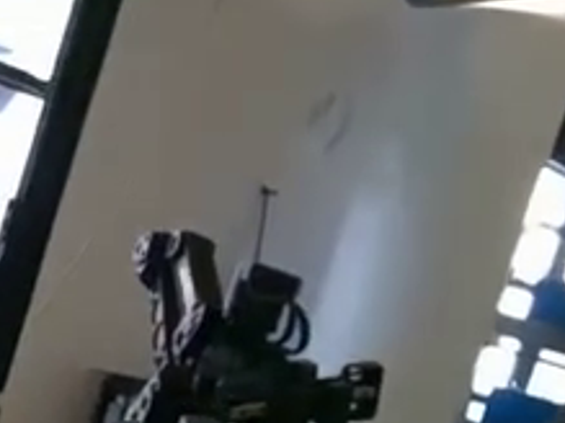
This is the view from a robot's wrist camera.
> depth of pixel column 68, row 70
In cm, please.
About 74.2 cm from the camera.
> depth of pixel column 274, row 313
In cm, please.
About 73.6 cm from the camera.
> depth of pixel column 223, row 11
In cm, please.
About 279.1 cm from the camera.
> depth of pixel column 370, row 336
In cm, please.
About 305.6 cm from the camera.
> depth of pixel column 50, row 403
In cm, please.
About 261.1 cm from the camera.
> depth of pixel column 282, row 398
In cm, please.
About 69.6 cm from the camera.
